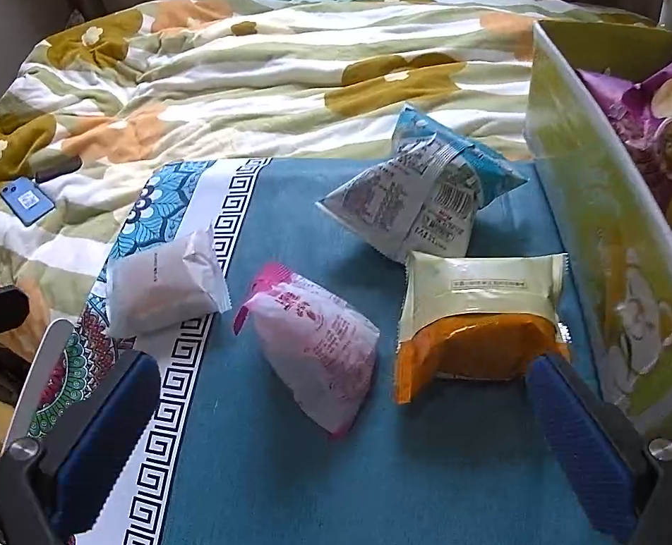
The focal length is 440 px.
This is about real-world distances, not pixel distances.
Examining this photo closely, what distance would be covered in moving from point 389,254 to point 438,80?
569 millimetres

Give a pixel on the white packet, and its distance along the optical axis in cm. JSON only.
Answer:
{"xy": [164, 288], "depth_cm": 29.0}

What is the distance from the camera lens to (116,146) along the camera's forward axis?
2.559 ft

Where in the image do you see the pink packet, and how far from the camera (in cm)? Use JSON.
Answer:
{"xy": [316, 344], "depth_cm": 22.7}

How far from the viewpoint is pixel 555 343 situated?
0.210 m

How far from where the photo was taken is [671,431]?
15.5cm

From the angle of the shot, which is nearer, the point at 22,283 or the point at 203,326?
the point at 203,326

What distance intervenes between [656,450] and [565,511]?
169mm

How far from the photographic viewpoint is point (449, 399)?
245mm

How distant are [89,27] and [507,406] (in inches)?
51.91

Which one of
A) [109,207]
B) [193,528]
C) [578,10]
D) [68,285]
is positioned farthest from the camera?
[578,10]

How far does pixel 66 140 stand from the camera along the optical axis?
0.765 metres

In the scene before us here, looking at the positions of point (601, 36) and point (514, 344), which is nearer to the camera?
point (514, 344)

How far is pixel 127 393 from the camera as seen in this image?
9.3 cm

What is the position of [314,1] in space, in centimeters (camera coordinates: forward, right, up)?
(106.7, -6.4, 77.3)

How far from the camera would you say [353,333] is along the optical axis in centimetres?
24.7

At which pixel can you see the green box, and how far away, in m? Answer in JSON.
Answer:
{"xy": [630, 259], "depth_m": 0.176}

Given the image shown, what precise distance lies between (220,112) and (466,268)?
2.331ft

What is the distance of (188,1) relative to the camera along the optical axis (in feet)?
3.405

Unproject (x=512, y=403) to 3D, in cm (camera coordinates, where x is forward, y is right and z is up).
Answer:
(23.4, 10.3, -8.0)
